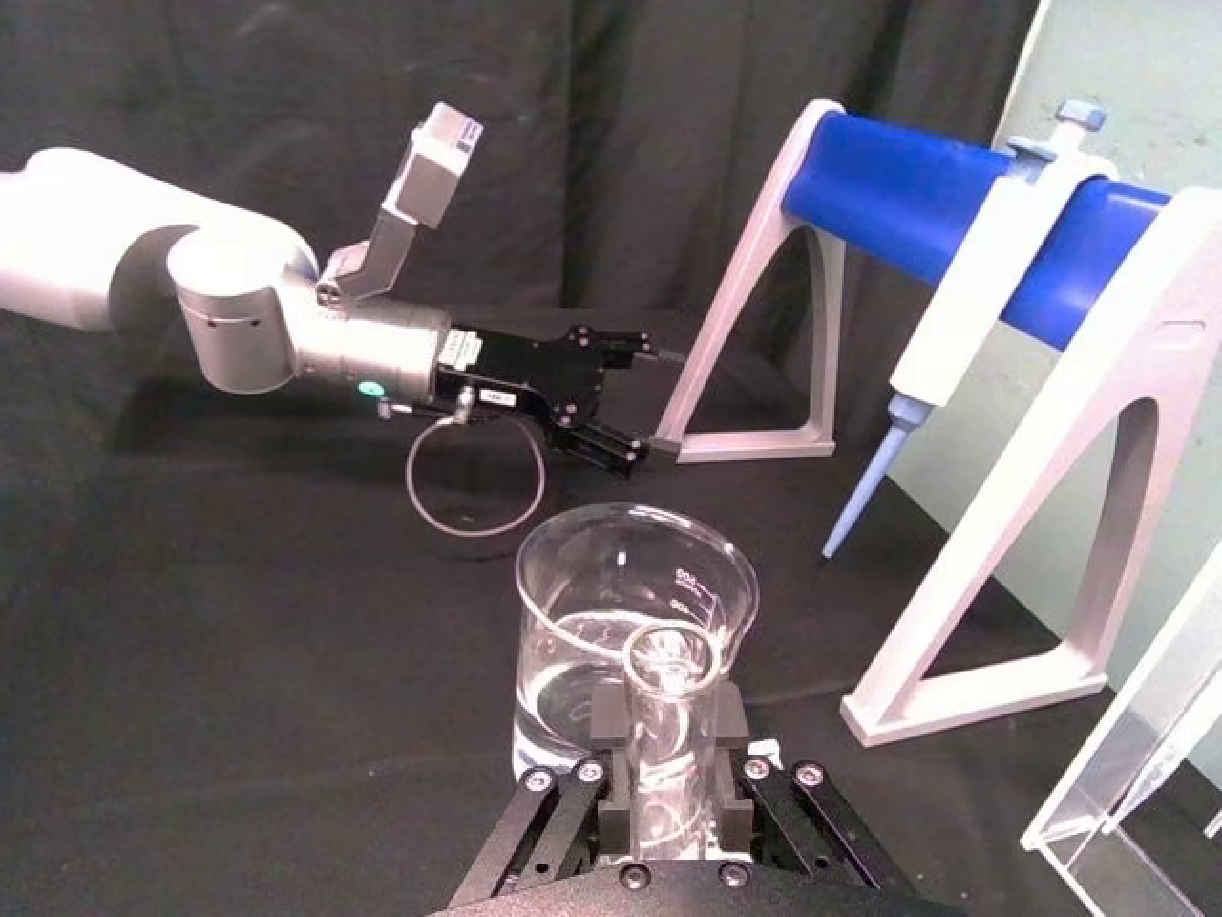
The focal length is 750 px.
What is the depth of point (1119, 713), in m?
0.302
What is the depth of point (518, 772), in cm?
35.0
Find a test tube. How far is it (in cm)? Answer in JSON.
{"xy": [673, 660], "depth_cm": 14.2}
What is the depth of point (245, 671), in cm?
38.3
